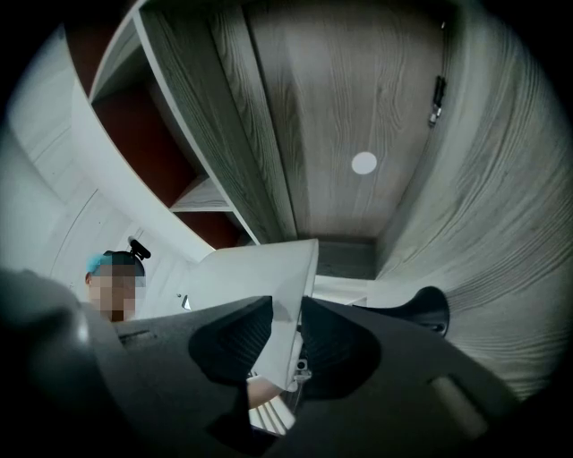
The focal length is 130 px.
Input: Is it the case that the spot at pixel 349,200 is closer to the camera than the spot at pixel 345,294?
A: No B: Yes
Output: B: Yes
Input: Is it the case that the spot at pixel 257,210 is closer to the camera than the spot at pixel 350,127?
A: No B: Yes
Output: A: No
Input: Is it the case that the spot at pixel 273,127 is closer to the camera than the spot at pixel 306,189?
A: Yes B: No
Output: A: Yes
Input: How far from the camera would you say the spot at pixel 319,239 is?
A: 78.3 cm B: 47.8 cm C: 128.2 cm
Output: B: 47.8 cm
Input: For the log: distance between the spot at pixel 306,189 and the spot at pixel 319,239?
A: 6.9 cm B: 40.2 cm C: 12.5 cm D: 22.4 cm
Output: D: 22.4 cm
